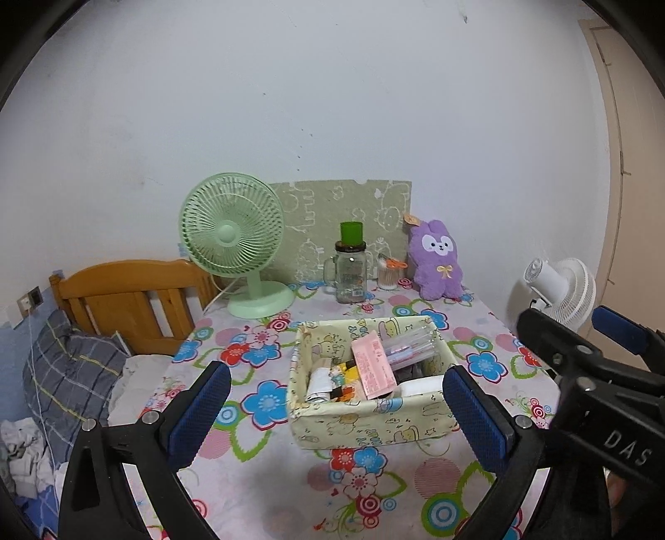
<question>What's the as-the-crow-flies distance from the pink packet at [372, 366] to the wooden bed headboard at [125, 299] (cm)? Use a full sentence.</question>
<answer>The actual distance between the pink packet at [372, 366] and the wooden bed headboard at [125, 299] is close to 86.4 centimeters.</answer>
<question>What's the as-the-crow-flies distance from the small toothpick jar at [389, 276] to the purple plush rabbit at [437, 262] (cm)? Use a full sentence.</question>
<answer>The actual distance between the small toothpick jar at [389, 276] and the purple plush rabbit at [437, 262] is close to 12.9 centimeters.</answer>
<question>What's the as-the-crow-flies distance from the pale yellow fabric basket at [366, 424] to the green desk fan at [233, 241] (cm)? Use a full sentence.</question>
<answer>The actual distance between the pale yellow fabric basket at [366, 424] and the green desk fan at [233, 241] is close to 37.2 centimeters.</answer>
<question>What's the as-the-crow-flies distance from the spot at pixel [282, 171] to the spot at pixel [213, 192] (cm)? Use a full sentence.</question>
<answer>The actual distance between the spot at pixel [282, 171] and the spot at pixel [213, 192] is close to 24.7 centimeters.</answer>
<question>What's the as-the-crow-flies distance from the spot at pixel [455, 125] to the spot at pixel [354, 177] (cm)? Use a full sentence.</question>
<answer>The actual distance between the spot at pixel [455, 125] and the spot at pixel [354, 177] is close to 33.9 centimeters.</answer>
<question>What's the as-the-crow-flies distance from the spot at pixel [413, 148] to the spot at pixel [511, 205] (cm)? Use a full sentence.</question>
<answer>The actual distance between the spot at pixel [413, 148] and the spot at pixel [511, 205] is close to 38.6 centimeters.</answer>
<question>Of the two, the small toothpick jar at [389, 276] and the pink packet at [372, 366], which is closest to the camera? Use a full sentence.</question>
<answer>Of the two, the small toothpick jar at [389, 276] and the pink packet at [372, 366], the one nearest the camera is the pink packet.</answer>
